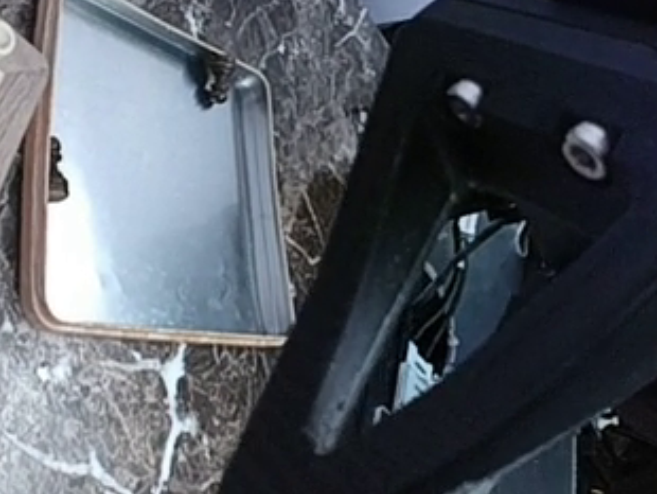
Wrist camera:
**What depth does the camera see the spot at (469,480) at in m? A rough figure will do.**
0.08 m

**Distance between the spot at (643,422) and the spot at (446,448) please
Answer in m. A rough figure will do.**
0.07 m

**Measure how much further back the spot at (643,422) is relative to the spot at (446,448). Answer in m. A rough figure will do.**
0.05 m

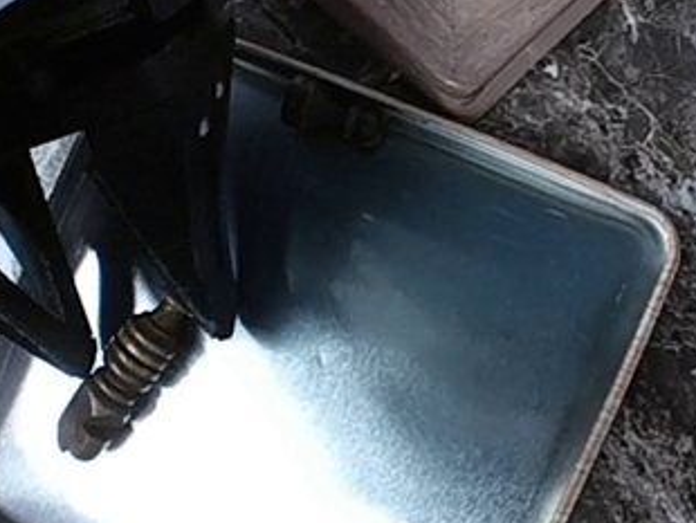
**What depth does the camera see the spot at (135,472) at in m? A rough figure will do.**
0.22 m

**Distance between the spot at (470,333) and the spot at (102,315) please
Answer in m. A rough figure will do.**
0.11 m

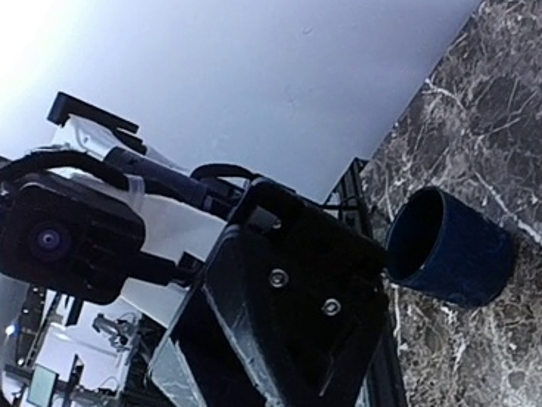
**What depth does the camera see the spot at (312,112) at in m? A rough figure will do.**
0.81 m

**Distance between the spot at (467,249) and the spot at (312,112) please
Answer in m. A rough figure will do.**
0.47 m

